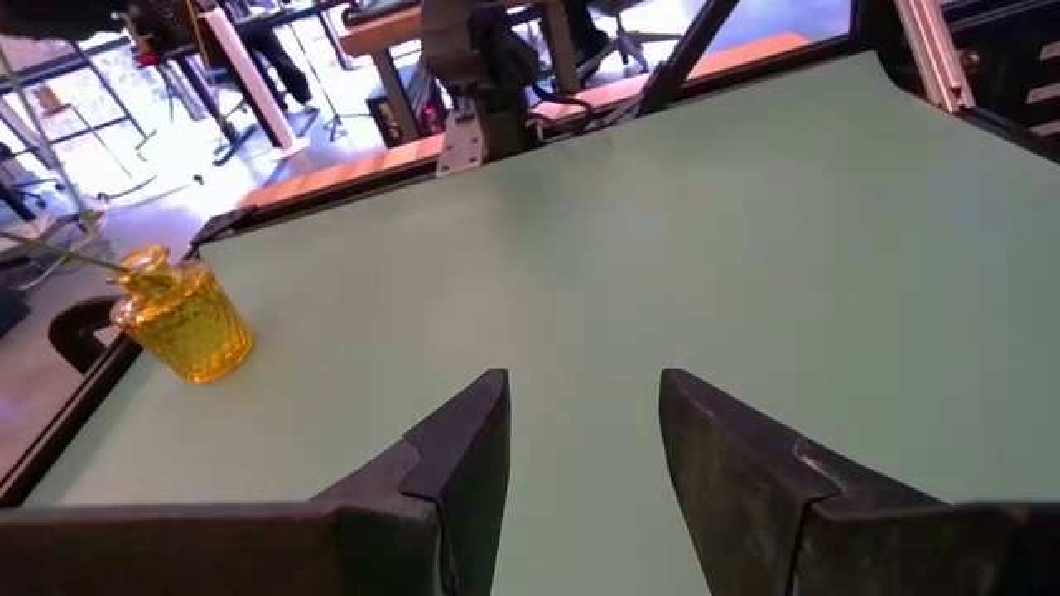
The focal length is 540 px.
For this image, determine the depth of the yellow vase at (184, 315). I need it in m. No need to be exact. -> 0.39 meters
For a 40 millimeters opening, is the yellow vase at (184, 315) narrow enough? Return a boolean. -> False
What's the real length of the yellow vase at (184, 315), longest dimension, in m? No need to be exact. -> 0.11 meters
